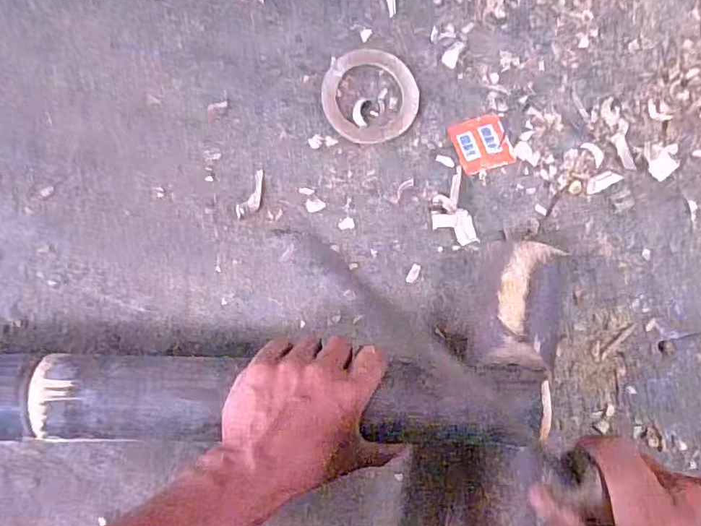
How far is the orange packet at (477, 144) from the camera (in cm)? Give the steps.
Opposite edges: (456, 154), (506, 136)
Actual size ≈ 5.4 cm
Size in the image = √((506 - 456)² + (154 - 136)²) = 53 px
Focal length ≈ 540 px
Depth = focal length · actual size / size in the image = 540 · 5.4 / 53 = 55.0 cm
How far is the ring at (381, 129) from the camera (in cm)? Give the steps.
Opposite edges: (321, 96), (420, 96)
Actual size ≈ 9.7 cm
Size in the image = 420 - 321 = 99 px
Depth = focal length · actual size / size in the image = 540 · 9.7 / 99 = 52.9 cm
